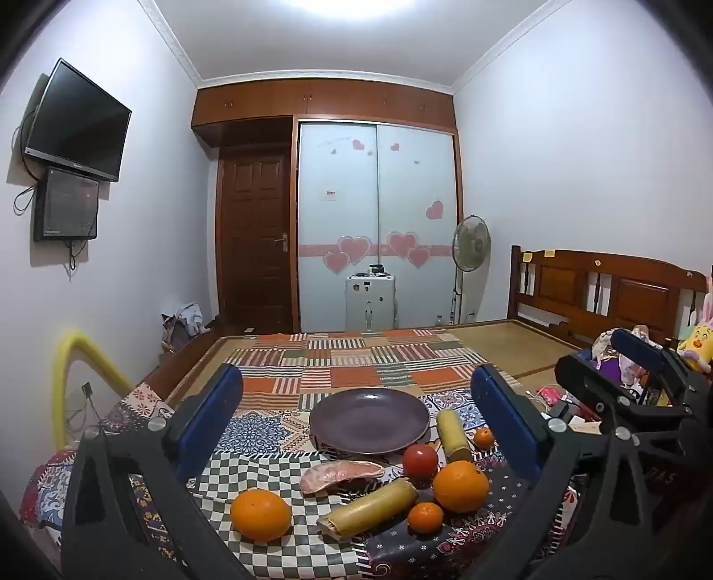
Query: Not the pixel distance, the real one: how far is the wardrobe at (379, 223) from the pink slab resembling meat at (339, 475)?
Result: approx. 2.208 m
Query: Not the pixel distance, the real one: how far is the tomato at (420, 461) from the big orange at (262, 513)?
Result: approx. 0.194 m
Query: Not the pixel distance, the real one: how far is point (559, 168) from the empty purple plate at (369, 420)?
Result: approx. 1.654 m
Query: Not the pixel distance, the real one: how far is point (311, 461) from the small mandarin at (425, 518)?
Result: approx. 0.190 m
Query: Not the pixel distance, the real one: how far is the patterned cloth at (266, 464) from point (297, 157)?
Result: approx. 2.307 m
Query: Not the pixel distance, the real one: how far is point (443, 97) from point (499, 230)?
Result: approx. 1.554 m
